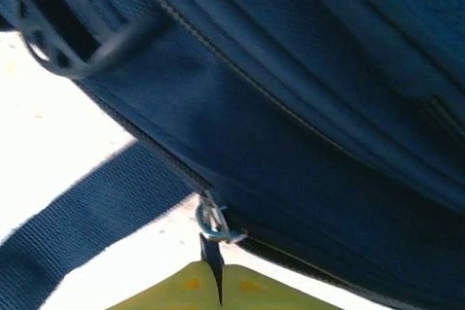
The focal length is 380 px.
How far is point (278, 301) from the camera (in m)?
0.073
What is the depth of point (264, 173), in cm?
9.6
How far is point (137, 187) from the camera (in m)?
0.127
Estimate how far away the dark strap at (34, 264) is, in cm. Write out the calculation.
Real size ~ 2.3 cm
Edge pixels: (11, 236), (54, 288)
Apparent size = sqrt((54 - 11)**2 + (288 - 236)**2) = 67 px
Depth = focal length * real size / apparent size = 380 * 2.3 / 67 = 13.0 cm
